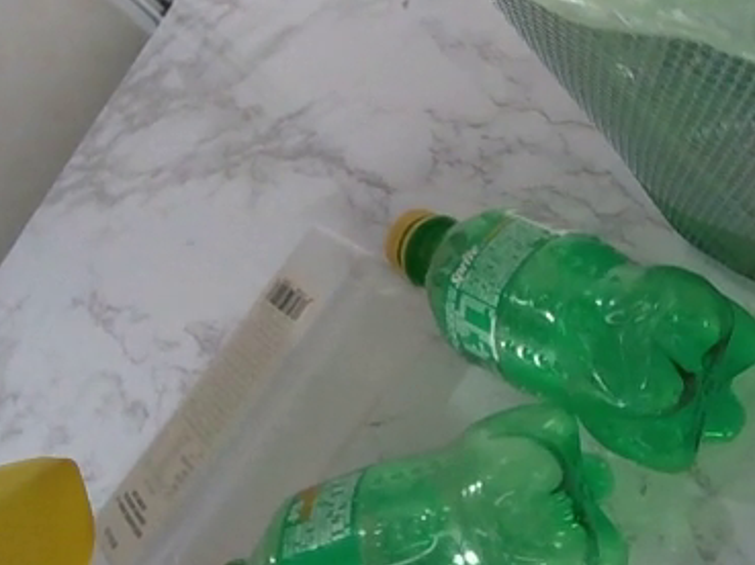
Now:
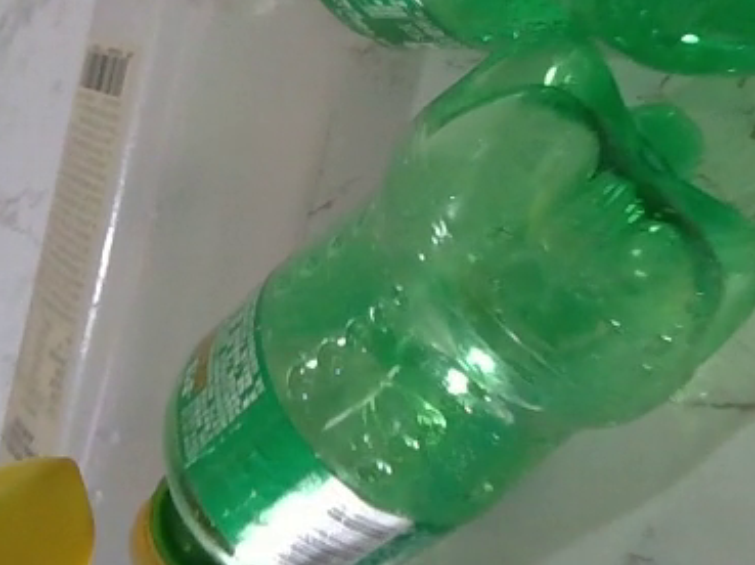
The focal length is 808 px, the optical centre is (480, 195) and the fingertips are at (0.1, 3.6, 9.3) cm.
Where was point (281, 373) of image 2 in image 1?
[362, 529]
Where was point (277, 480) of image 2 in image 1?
out of view
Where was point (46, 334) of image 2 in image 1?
[182, 444]
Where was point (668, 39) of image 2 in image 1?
[611, 432]
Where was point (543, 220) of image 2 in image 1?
[525, 502]
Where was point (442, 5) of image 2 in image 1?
[508, 367]
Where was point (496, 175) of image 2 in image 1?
[510, 473]
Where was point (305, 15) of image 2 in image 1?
[408, 300]
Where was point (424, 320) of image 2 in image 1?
[452, 529]
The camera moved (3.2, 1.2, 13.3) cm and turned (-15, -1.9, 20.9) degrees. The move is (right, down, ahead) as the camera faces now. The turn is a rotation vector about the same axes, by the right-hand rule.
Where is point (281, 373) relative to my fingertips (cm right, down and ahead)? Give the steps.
In image 1: (362, 529)
Lens distortion: small
With the camera's turn undone = (362, 529) rotated by (15, 1.9, -20.9) degrees = (477, 318)
Disparity in x = 477 - 281 = 196 px
Pixels from centre = 477 - 480 = -3 px
Depth = (focal length * move right - pixels from centre * move ahead) / disparity = (808 * 3.2 - (-3) * 13.3) / 196 = (2585.6 - (-39.9)) / 196 = 2625.5 / 196 = 13.4 cm
Right of the camera = (x - centre x) * depth / focal length = (281 - 480) * 13.4 / 808 = -3.3 cm
Down from the camera = (y - centre y) * depth / focal length = (373 - 195) * 13.4 / 808 = 3.0 cm
Offset = (right, down, depth) - fingertips = (-3.3, 3.0, 13.4) - (0.1, 3.6, 9.3) = (-3.4, -0.6, 4.1) cm
Between the fingers? no
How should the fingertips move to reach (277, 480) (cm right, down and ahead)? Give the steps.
In image 1: out of view, so can't triangulate
Depth: about 13.5 cm
Right of the camera = (x - centre x) * depth / focal length = (277 - 480) * 13.5 / 808 = -3.4 cm
Down from the camera = (y - centre y) * depth / focal length = (480 - 195) * 13.5 / 808 = 4.8 cm
Offset = (right, down, depth) - fingertips = (-3.4, 4.8, 13.5) - (0.1, 3.6, 9.3) = (-3.5, 1.2, 4.2) cm
Between the fingers? no
